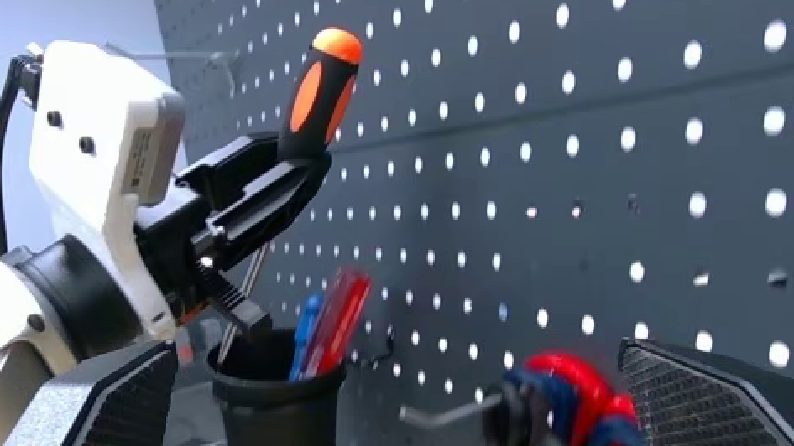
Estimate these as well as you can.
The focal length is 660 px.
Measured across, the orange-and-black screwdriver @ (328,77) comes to 0.023 meters.
